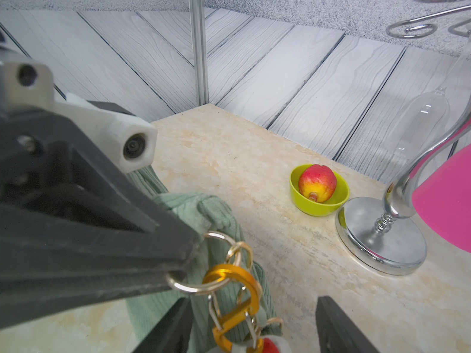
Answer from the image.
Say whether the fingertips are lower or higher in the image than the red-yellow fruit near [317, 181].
The fingertips are lower in the image.
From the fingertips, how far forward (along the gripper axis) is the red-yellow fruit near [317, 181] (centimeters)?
Roughly 25.0 cm ahead of the tips.
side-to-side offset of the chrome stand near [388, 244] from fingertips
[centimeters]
Estimate: 21.2 cm to the right.
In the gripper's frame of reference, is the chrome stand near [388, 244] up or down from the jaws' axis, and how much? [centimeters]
The gripper's vertical error to the chrome stand near [388, 244], expressed in its own frame, is 13.4 cm down.
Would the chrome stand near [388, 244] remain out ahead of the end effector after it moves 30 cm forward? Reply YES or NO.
NO
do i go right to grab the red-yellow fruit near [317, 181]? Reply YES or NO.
YES
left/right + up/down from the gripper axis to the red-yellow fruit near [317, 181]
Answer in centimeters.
Move 10.7 cm to the right and 6.3 cm down.
